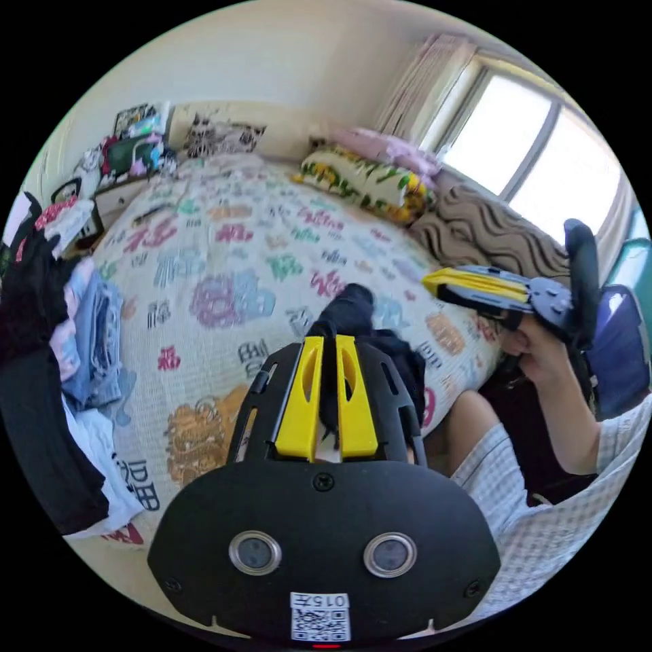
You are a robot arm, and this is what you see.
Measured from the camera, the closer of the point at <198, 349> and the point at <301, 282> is the point at <198, 349>.
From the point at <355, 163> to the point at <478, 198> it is 0.86 m.
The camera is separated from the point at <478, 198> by 0.79 m.
